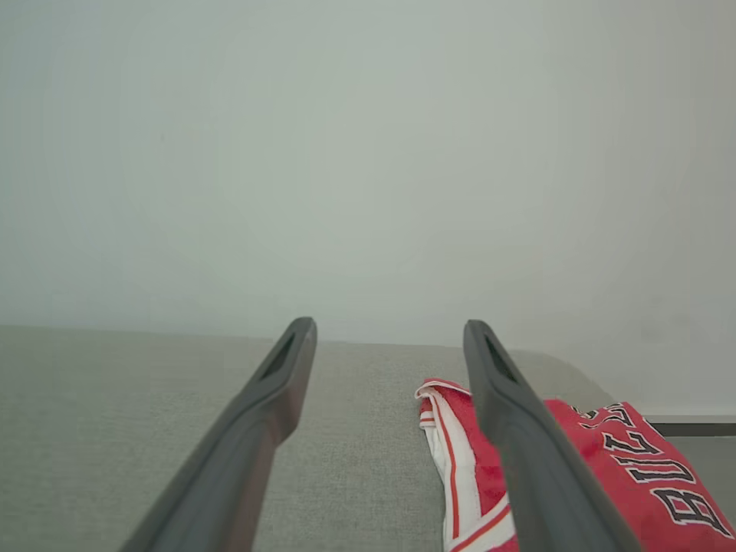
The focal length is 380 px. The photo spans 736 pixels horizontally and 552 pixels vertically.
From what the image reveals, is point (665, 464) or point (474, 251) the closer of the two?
point (665, 464)

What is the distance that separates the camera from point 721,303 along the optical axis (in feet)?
2.216

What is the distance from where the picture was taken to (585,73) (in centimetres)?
56.7

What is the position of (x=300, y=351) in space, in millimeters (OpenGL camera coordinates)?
(-16, -18, -93)

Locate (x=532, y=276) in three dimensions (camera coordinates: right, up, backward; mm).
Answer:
(301, -2, -674)

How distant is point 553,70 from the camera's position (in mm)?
569

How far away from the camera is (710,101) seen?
0.564 meters

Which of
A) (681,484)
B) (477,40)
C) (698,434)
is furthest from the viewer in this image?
(698,434)

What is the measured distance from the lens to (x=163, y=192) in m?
0.657

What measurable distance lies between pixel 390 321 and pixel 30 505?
0.545 meters

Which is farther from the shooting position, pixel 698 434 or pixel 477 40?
pixel 698 434

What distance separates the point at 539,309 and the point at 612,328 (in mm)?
158

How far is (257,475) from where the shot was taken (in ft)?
0.230

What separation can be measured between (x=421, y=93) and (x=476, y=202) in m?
0.196

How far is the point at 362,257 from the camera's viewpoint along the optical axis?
0.677 metres

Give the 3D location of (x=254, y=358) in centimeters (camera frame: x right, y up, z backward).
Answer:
(-12.3, -9.0, -41.8)

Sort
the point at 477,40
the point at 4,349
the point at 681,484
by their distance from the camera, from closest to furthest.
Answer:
the point at 681,484 → the point at 4,349 → the point at 477,40

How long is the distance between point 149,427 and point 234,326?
1.430 ft

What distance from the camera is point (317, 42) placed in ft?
1.884

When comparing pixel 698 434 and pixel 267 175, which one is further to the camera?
pixel 698 434

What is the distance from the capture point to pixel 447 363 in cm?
43.0

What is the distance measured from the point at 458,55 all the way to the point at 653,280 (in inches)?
21.16

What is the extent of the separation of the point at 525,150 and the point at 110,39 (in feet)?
2.215
